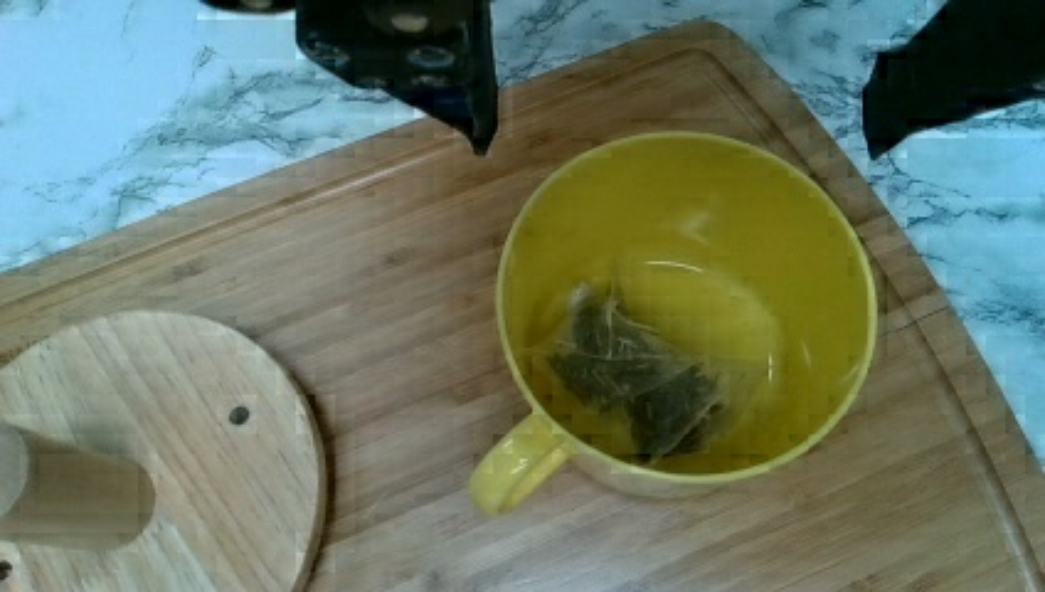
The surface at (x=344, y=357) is 0.019 meters above the work surface.
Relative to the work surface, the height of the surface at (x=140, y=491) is 0.051 meters.
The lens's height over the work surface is 0.302 meters.
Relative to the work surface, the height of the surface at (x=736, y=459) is 0.038 meters.
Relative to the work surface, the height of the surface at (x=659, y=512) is 0.017 meters.
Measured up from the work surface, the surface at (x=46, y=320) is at 0.019 meters.
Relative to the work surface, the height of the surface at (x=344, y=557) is 0.018 meters.
